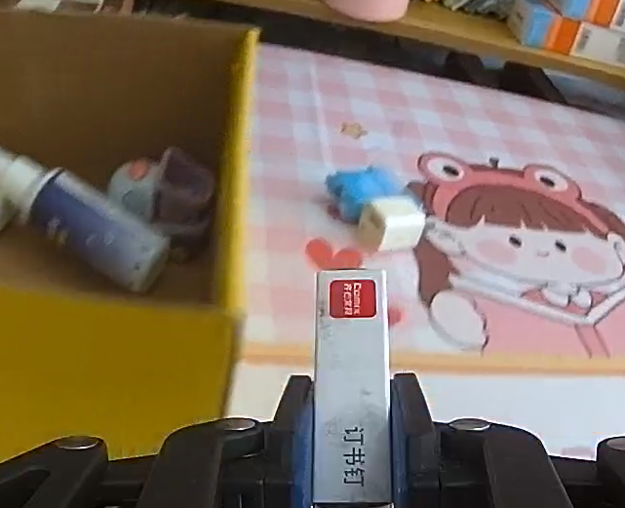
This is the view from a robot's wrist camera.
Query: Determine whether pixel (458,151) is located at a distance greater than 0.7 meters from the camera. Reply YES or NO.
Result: NO
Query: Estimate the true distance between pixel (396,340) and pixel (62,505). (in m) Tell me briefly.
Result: Close to 0.314 meters.
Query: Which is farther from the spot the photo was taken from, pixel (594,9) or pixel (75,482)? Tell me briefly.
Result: Pixel (594,9) sits farther back.
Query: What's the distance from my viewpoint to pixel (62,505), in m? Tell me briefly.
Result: Around 0.077 meters.
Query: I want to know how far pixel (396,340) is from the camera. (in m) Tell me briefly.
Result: Close to 0.382 meters.
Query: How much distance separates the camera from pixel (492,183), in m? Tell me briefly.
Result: Pixel (492,183) sits about 0.535 meters away.
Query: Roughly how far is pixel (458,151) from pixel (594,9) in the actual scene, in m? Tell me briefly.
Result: approx 0.255 meters
